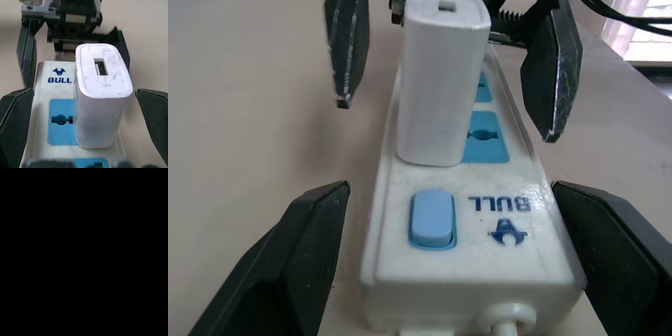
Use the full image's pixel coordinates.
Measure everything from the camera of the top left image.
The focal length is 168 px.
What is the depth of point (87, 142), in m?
0.094
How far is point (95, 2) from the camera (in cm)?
16.7
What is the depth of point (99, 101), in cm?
7.8
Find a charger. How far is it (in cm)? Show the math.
Location: (101, 90)
Edge pixels: (77, 95), (129, 97)
Size in the image = sqrt((129 - 77)^2 + (97 - 95)^2) = 52 px
Real size: about 2.5 cm
Depth = focal length * real size / size in the image = 168 * 2.5 / 52 = 8.1 cm
